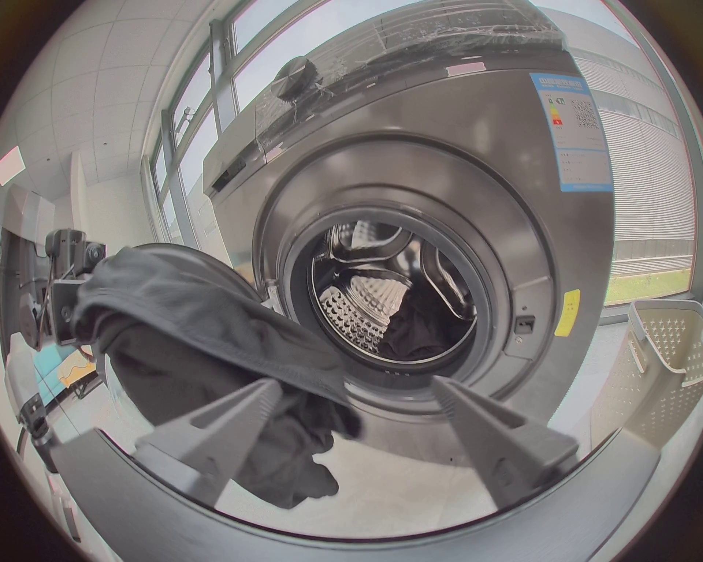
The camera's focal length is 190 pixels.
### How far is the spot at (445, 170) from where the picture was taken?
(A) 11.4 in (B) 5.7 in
B

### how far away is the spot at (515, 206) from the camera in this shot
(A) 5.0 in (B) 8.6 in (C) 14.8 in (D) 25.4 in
A

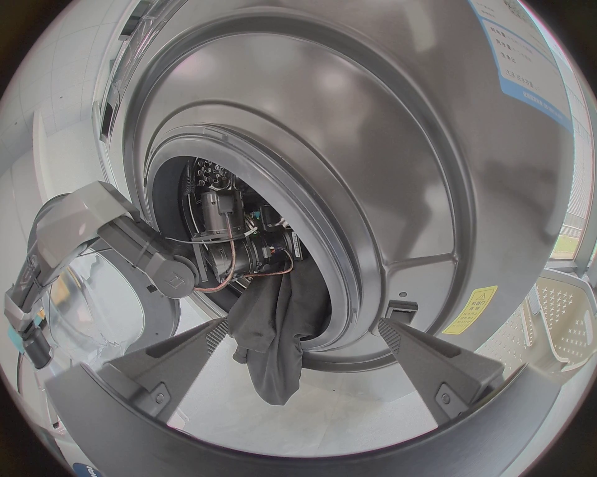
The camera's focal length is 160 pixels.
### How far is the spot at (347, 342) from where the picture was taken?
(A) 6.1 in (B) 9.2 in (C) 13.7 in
A

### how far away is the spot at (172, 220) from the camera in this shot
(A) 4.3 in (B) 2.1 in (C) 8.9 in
C

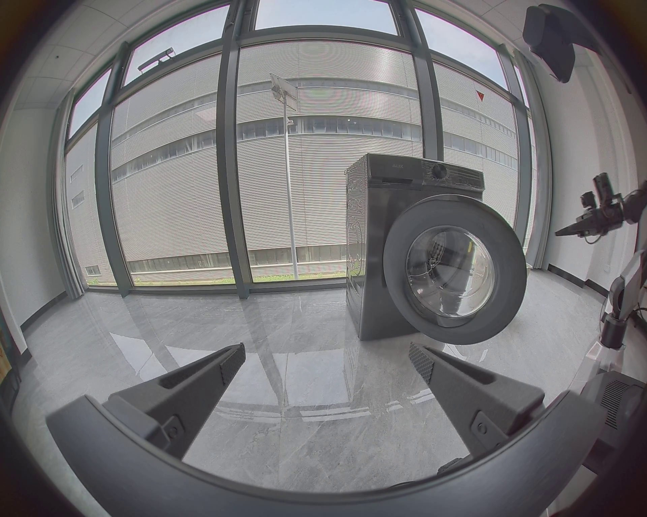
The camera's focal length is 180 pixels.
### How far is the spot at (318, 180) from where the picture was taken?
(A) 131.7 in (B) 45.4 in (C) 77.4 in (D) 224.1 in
B

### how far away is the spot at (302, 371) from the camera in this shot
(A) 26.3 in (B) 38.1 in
A

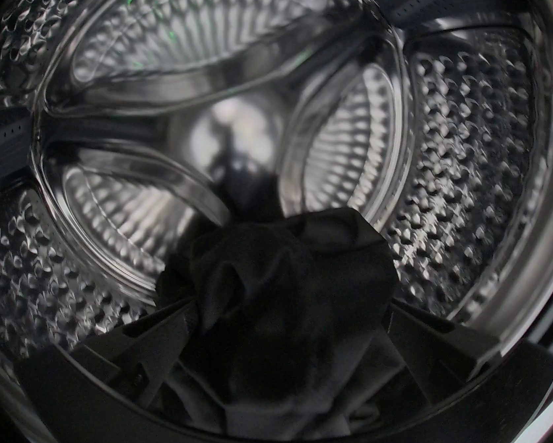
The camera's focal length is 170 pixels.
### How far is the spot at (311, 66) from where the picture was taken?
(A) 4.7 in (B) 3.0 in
A

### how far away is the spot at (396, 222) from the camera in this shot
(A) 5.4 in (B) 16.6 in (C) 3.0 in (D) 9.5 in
D

